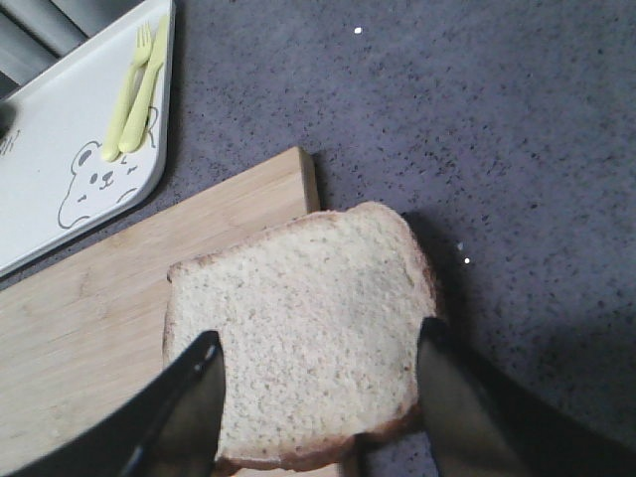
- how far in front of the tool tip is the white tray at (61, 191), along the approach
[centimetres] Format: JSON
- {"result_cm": 32.1}
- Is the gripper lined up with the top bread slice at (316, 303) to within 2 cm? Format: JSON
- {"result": false}
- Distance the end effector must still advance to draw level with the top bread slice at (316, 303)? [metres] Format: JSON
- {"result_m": 0.086}
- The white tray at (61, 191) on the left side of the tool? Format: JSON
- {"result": true}
